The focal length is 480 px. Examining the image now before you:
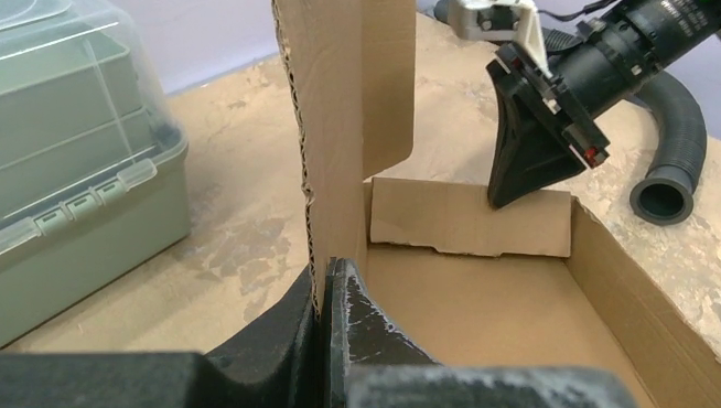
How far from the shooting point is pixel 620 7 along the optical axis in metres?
0.318

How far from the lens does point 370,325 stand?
9.6cm

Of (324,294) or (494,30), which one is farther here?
(494,30)

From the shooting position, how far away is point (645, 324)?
1.064 ft

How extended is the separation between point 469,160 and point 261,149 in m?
0.237

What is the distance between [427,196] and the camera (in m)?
0.413

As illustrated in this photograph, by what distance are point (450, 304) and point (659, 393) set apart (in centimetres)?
14.8

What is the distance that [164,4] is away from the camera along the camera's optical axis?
1.903 feet

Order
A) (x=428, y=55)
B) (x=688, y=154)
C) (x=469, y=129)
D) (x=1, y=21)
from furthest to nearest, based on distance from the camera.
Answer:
(x=428, y=55)
(x=469, y=129)
(x=688, y=154)
(x=1, y=21)

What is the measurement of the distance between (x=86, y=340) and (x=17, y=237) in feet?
0.365

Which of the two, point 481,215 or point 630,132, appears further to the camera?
point 630,132

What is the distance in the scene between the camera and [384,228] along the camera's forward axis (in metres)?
0.419

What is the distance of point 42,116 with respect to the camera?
0.942ft

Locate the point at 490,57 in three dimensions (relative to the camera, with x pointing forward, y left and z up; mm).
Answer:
(719, -198, 223)

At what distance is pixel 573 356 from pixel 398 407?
0.364m

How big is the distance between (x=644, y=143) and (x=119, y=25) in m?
0.578

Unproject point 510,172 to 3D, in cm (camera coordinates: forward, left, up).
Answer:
(38.0, -12.0, 2.5)

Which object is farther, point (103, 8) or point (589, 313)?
point (589, 313)

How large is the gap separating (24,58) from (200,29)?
39.4cm

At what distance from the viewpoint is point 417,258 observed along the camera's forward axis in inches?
16.54

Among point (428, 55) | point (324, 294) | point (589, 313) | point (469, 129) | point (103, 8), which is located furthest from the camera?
point (428, 55)

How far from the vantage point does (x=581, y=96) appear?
0.330m

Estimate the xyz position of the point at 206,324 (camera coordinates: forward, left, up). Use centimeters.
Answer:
(38.2, 12.3, -9.6)
